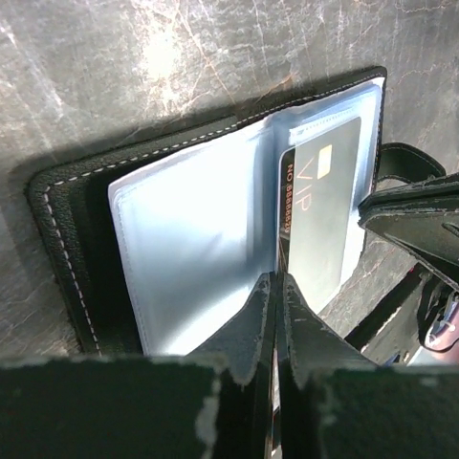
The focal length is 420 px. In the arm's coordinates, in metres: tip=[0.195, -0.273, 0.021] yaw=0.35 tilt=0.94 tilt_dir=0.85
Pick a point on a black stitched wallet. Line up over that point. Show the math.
Black stitched wallet: pixel (68, 188)
Where the gripper would land: (244, 267)
Gap right in the image ≈ -0.059 m
Gap up in the image ≈ 0.051 m
Image right, in the arm's axes = (cos(yaw), sin(yaw)) = (cos(0.35), sin(0.35)) = (0.939, 0.343)
Image up, in the arm's axes = (-sin(yaw), cos(yaw)) = (-0.343, 0.939)
Move = gap right × image right + gap up × image up = -0.059 × (0.939, 0.343) + 0.051 × (-0.343, 0.939) = (-0.073, 0.028) m
New position = tip + move = (0.195, -0.273) + (-0.073, 0.028) = (0.122, -0.245) m
Length of the move = √((-0.073)² + 0.028²) = 0.078 m
Lined up already (within 0.02 m)? 0.078 ≥ 0.02, so no
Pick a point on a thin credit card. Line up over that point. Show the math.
Thin credit card: pixel (318, 164)
Where the gripper would land: (244, 267)
Gap right in the image ≈ 0.030 m
Gap up in the image ≈ 0.035 m
Image right, in the arm's axes = (cos(yaw), sin(yaw)) = (cos(0.35), sin(0.35)) = (0.939, 0.343)
Image up, in the arm's axes = (-sin(yaw), cos(yaw)) = (-0.343, 0.939)
Move = gap right × image right + gap up × image up = 0.030 × (0.939, 0.343) + 0.035 × (-0.343, 0.939) = (0.016, 0.043) m
New position = tip + move = (0.195, -0.273) + (0.016, 0.043) = (0.211, -0.230) m
Length of the move = √(0.016² + 0.043²) = 0.046 m
Lined up already (within 0.02 m)? 0.046 ≥ 0.02, so no
